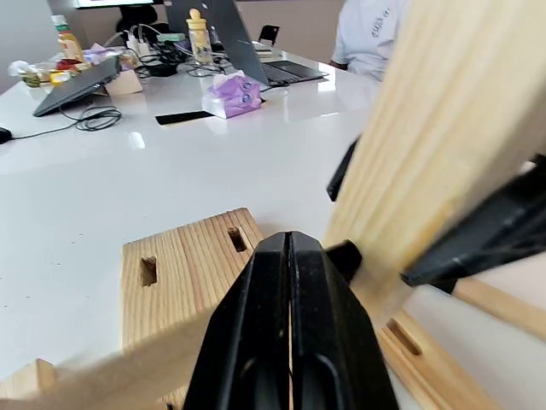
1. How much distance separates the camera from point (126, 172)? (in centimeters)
about 42.6 cm
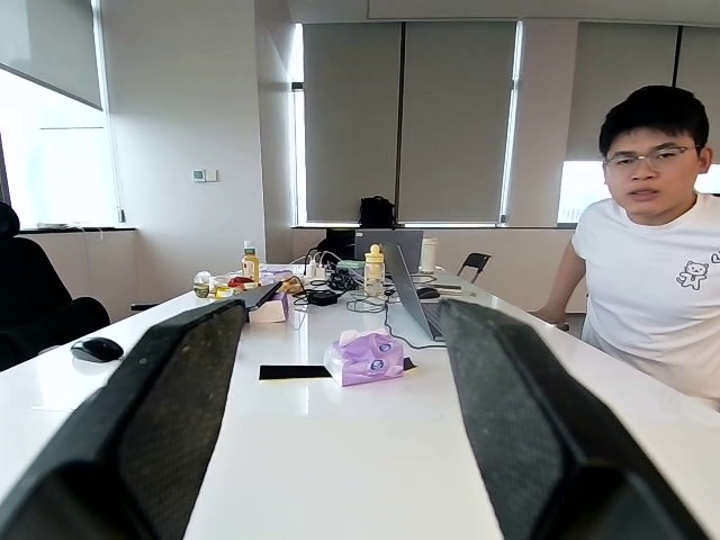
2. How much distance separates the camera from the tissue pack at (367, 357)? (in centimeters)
about 57.1 cm
